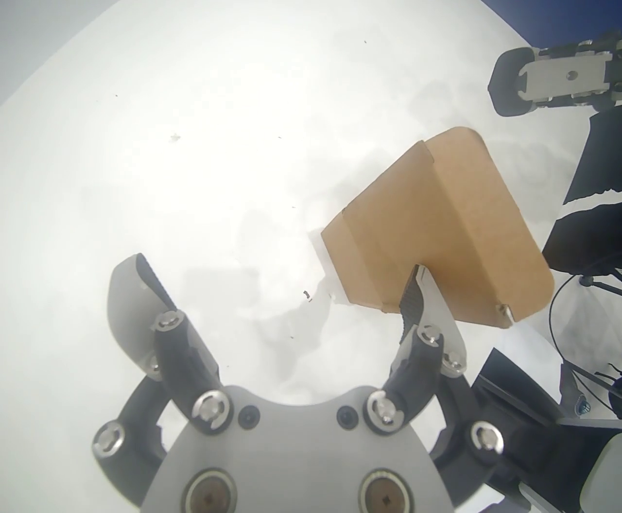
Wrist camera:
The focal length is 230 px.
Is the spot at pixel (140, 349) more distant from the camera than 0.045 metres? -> yes
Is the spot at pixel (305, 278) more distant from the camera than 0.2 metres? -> yes
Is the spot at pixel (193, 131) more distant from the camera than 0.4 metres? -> no
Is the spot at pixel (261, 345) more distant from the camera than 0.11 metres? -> yes
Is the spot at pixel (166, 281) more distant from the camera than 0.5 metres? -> no
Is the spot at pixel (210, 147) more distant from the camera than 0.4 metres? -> no
